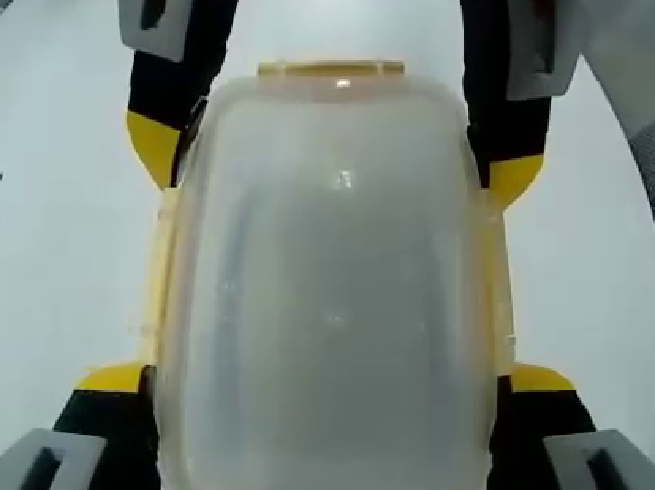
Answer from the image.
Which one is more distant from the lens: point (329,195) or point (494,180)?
point (329,195)

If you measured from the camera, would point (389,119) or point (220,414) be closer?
point (220,414)

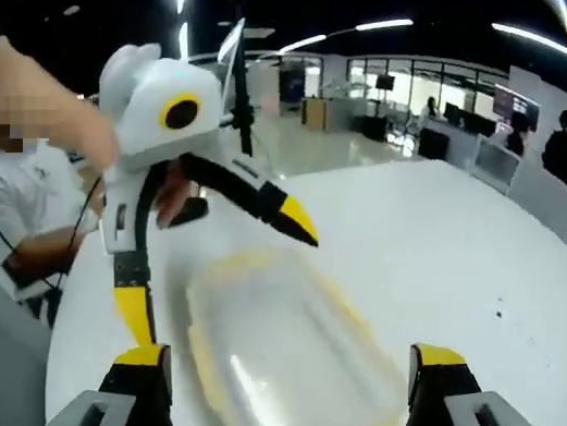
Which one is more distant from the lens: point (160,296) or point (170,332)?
point (160,296)

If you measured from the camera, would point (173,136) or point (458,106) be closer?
point (173,136)

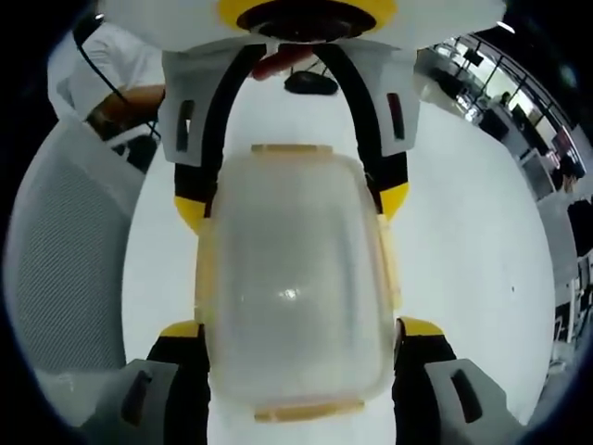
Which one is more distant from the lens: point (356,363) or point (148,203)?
point (148,203)

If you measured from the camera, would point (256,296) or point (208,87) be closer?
point (208,87)

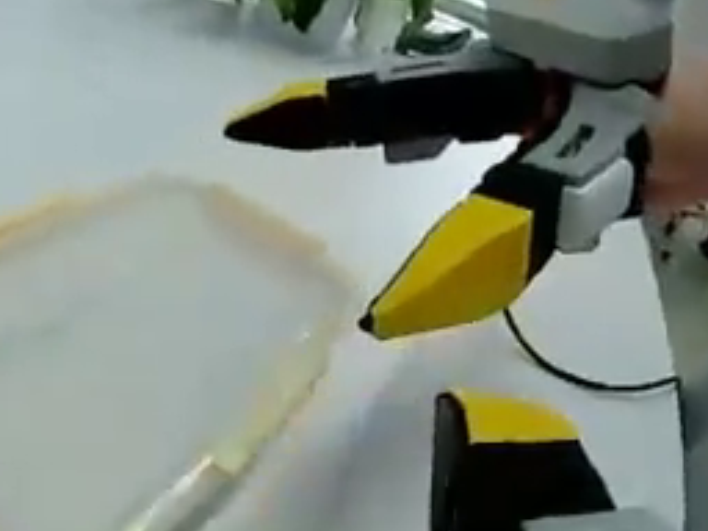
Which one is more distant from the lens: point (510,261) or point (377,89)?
point (377,89)

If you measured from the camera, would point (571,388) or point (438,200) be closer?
point (571,388)

